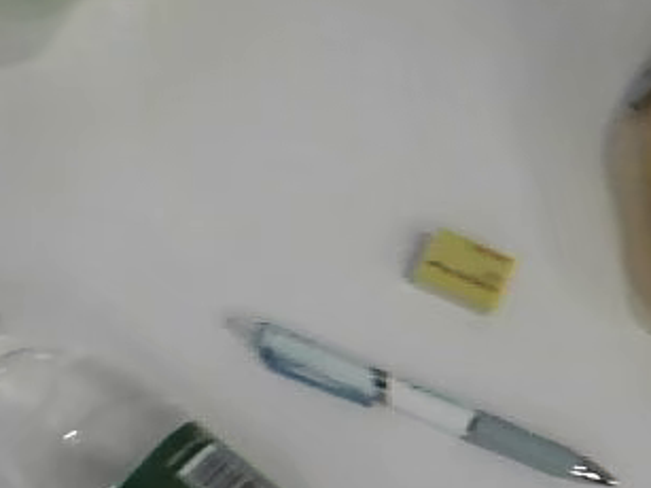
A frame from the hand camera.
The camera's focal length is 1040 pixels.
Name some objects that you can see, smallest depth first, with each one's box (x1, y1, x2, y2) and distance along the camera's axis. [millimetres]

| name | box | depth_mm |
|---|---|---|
| grey pen | [229, 318, 617, 486] | 372 |
| small yellow block | [409, 229, 515, 314] | 378 |

